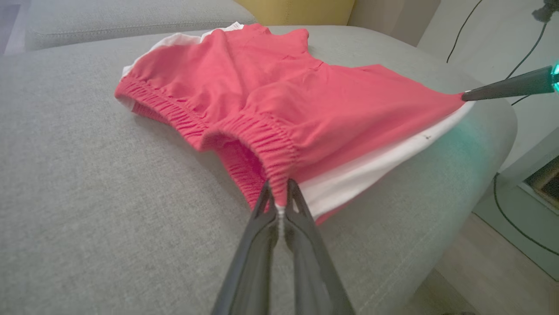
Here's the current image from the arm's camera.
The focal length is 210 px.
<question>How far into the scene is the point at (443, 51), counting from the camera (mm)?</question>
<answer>around 741 millimetres</answer>
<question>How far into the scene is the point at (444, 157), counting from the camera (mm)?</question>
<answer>around 248 millimetres</answer>
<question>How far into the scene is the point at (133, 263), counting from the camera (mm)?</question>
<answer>around 121 millimetres</answer>
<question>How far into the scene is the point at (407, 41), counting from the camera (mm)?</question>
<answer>around 745 millimetres</answer>
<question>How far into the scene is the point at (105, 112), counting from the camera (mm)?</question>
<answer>around 186 millimetres</answer>
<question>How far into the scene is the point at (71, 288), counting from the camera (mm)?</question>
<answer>around 107 millimetres</answer>
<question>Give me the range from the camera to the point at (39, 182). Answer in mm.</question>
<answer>around 136 millimetres</answer>
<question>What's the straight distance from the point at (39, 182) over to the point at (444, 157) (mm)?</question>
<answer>around 377 millimetres</answer>
